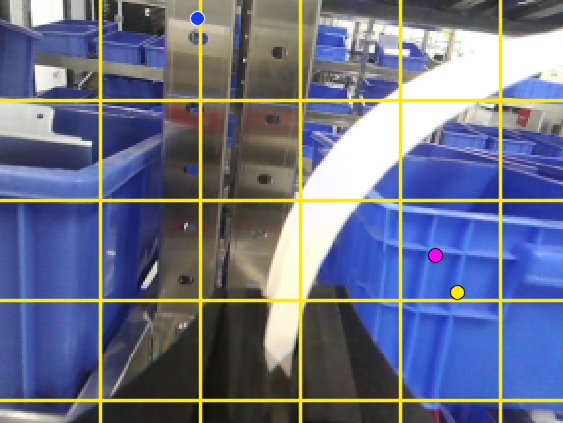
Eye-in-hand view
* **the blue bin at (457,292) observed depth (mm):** 334
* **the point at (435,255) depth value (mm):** 329
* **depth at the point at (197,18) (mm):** 289
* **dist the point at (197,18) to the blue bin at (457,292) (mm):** 274
